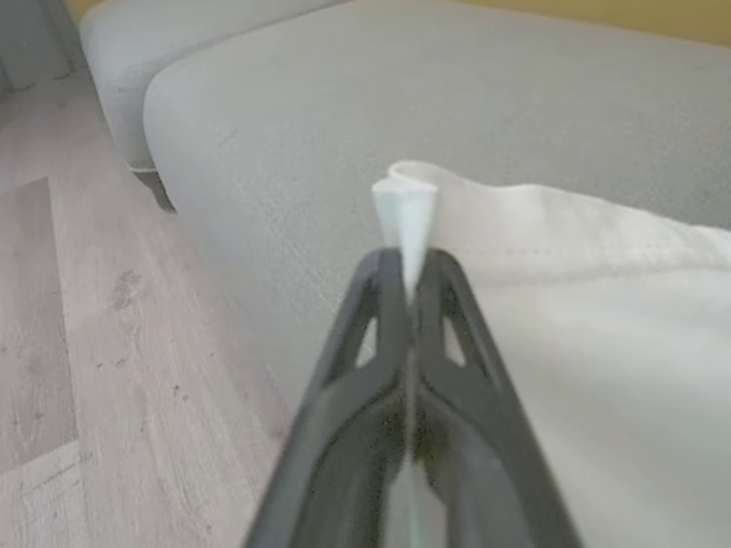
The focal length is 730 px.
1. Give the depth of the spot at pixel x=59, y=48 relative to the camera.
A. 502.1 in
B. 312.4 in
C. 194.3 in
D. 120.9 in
D
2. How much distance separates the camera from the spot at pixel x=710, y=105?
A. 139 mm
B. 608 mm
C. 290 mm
B
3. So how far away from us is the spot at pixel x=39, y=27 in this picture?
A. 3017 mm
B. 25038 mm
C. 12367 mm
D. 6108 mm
A
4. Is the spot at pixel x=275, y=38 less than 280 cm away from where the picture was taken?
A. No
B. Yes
B
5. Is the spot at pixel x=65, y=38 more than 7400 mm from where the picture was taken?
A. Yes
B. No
B
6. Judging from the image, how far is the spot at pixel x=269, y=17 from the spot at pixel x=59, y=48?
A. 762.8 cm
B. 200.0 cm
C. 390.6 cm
B
